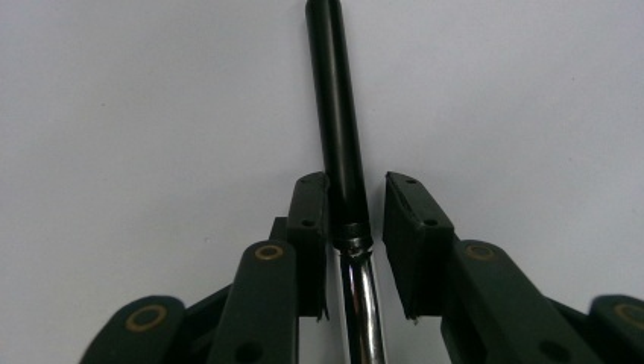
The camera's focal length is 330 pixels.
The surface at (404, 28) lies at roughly 111 millimeters from the camera.
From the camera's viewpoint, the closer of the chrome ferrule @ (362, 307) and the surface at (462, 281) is the surface at (462, 281).
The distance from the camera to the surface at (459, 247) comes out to 68 millimeters.
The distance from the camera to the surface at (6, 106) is 110 millimeters.
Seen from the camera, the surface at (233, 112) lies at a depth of 110 millimeters.
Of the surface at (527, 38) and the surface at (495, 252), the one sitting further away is the surface at (527, 38).
